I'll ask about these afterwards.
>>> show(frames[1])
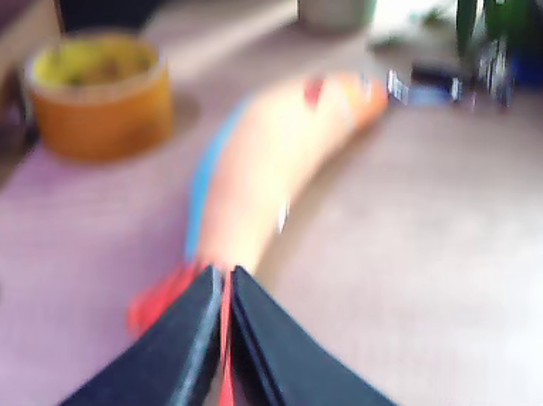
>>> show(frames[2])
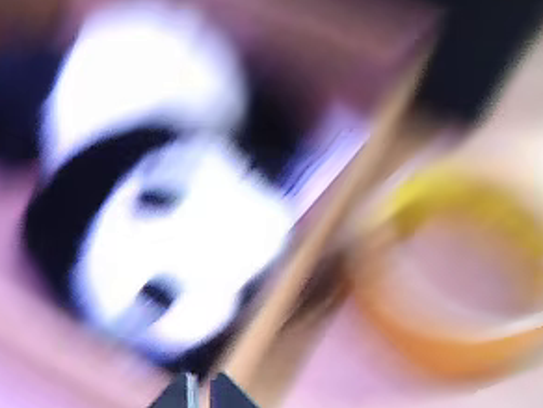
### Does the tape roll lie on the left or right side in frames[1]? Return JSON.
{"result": "left"}

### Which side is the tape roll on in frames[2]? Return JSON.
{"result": "right"}

